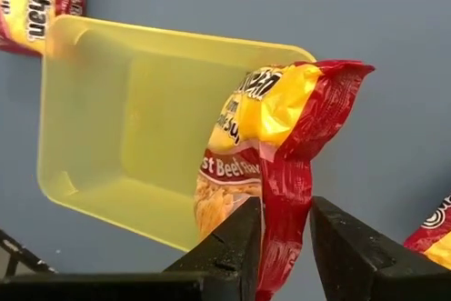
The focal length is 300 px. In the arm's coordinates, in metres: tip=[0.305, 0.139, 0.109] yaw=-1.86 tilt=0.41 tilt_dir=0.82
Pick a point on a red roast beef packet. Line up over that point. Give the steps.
Red roast beef packet: at (265, 155)
Going straight down, the gripper lands at: (293, 213)
Offset right in the picture ≈ -0.008 m
Offset up in the picture ≈ 0.021 m
Picture right, in the arm's axes = (cos(yaw), sin(yaw)) = (cos(-1.86), sin(-1.86)) = (-0.285, -0.958)
Picture up, in the arm's axes = (-sin(yaw), cos(yaw)) = (0.958, -0.285)
Move = offset right · picture right + offset up · picture up = -0.008 · (-0.285, -0.958) + 0.021 · (0.958, -0.285) = (0.022, 0.002) m
New position = tip + move = (0.305, 0.139) + (0.022, 0.002) = (0.327, 0.141) m
Length of the move = √(0.022² + 0.002²) = 0.022 m
Lined up before the move (within 0.02 m)? 0.022 ≥ 0.02, so no
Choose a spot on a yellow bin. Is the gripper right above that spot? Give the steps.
Yellow bin: at (120, 118)
Going straight down, the gripper lands at: (293, 213)
Offset right in the picture ≈ -0.187 m
Offset up in the picture ≈ 0.029 m
Picture right, in the arm's axes = (cos(yaw), sin(yaw)) = (cos(-1.86), sin(-1.86)) = (-0.285, -0.958)
Picture up, in the arm's axes = (-sin(yaw), cos(yaw)) = (0.958, -0.285)
Move = offset right · picture right + offset up · picture up = -0.187 · (-0.285, -0.958) + 0.029 · (0.958, -0.285) = (0.081, 0.171) m
New position = tip + move = (0.305, 0.139) + (0.081, 0.171) = (0.386, 0.310) m
Length of the move = √(0.081² + 0.171²) = 0.189 m
Lined up (within 0.02 m)? 0.189 ≥ 0.02, so no
